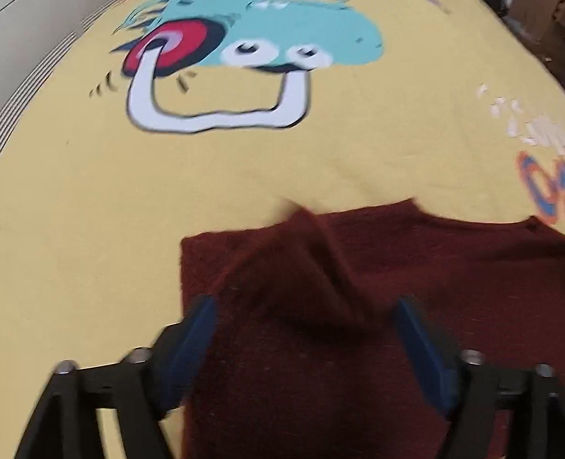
1. How far is the yellow bedspread at (116,211) beyond the spot at (400,355) as seen from the camera in inches? A rough figure will do. If it isn't there, say absent.
3 in
2. The spot at (345,319) to the dark red knitted garment at (459,291), how far in inches? A rough figure will do. If it isn't there, say absent.
4 in
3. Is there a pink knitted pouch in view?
no
